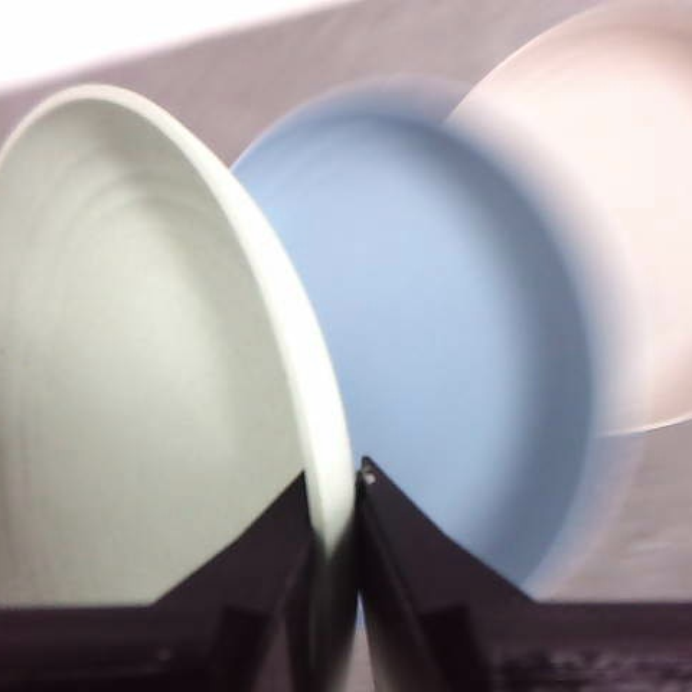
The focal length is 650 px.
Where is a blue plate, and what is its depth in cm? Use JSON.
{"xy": [426, 255], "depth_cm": 25.2}
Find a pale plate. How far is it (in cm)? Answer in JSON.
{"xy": [144, 389], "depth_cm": 18.7}
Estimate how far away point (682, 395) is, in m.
0.32
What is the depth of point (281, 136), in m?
0.26
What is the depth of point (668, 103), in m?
0.33
